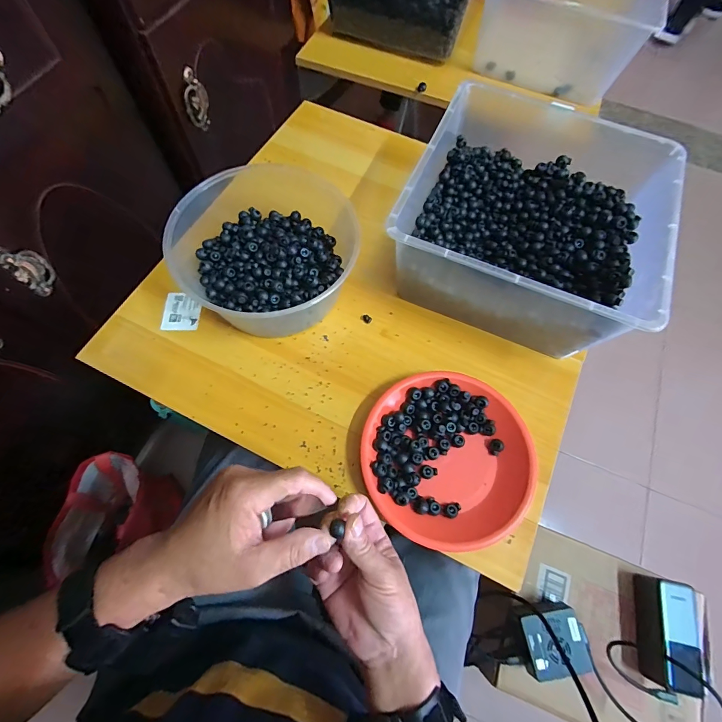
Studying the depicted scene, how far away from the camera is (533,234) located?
518mm

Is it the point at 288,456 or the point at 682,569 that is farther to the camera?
the point at 682,569

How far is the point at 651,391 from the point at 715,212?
88.0 centimetres

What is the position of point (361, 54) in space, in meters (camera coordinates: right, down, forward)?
(0.001, -0.609, 0.738)

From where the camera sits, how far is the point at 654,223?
44.3 cm

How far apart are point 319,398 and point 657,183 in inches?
19.98

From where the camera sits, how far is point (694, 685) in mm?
454

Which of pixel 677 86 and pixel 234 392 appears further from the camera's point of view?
pixel 677 86

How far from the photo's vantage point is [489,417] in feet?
1.483

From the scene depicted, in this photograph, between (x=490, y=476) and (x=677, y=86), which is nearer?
(x=490, y=476)

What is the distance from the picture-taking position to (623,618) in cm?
53.8

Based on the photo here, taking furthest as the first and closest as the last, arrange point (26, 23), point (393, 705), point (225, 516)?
1. point (26, 23)
2. point (393, 705)
3. point (225, 516)

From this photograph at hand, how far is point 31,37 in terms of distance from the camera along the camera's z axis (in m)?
0.386

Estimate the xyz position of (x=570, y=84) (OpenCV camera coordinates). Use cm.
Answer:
(38.8, -51.3, 68.8)

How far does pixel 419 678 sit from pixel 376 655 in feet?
0.132

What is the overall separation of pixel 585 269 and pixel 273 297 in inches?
15.71

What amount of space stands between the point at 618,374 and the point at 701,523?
33.95 inches

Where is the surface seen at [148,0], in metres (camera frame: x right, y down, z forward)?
(-0.257, -0.437, 0.449)

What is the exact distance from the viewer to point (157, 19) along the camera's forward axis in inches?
18.40

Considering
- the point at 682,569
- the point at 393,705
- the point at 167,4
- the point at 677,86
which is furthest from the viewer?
the point at 677,86

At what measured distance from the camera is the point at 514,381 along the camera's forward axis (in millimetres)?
489

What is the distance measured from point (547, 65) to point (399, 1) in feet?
0.959

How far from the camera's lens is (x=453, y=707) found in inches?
12.00
